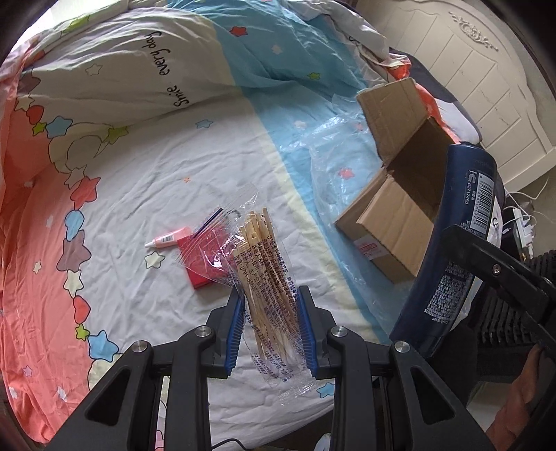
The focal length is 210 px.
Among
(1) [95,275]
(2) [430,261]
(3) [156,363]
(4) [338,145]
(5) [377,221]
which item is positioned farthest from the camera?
(4) [338,145]

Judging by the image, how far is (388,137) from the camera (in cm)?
19.5

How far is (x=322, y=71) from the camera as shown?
40.8 centimetres

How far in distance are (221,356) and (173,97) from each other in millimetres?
465

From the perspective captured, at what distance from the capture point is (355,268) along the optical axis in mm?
320

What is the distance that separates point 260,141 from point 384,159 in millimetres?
255

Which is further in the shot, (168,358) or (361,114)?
(361,114)

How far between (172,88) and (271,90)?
0.23 meters

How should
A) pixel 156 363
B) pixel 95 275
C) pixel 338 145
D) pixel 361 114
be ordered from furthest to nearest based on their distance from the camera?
pixel 361 114, pixel 338 145, pixel 95 275, pixel 156 363

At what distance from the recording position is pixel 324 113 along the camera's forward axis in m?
0.44

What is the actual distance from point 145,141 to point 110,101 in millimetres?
124

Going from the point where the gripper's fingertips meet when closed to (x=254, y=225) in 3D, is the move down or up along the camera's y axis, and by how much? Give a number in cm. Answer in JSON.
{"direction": "up", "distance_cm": 4.1}

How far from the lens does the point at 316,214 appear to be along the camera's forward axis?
1.129 ft

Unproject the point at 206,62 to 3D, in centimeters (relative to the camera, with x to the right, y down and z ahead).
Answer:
(-12.4, -34.6, 30.5)

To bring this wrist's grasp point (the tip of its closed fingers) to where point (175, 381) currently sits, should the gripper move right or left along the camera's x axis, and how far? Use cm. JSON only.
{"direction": "left", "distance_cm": 3.0}

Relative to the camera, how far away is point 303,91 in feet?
1.43

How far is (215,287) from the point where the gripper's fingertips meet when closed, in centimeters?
18.0

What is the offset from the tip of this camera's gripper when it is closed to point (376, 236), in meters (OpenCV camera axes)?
(0.086, -0.035, 0.029)

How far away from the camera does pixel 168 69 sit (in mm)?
279

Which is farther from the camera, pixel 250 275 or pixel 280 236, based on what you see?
pixel 280 236

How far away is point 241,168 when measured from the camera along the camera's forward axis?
35.7 centimetres

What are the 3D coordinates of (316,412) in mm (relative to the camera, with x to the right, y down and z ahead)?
(74, 279, 251)

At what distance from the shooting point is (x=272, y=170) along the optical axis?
1.196 ft

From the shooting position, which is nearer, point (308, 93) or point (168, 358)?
point (168, 358)

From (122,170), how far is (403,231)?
451mm

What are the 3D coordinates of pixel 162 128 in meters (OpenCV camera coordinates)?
(-0.223, -0.227, 0.365)

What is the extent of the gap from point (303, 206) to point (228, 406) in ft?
1.11
